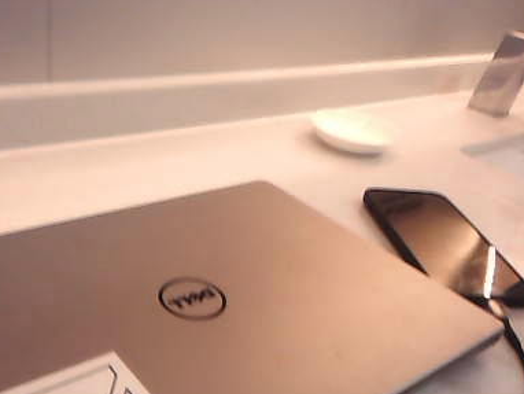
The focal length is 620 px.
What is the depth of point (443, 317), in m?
0.384
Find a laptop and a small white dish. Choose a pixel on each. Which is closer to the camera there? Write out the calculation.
Laptop: pixel (211, 331), depth ≈ 34.2 cm
Small white dish: pixel (349, 129), depth ≈ 72.2 cm
Depths: 34.2 < 72.2
Answer: laptop
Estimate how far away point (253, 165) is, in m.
0.606
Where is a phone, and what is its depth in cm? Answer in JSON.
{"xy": [428, 231], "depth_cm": 51.3}
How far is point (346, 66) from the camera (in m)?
0.799
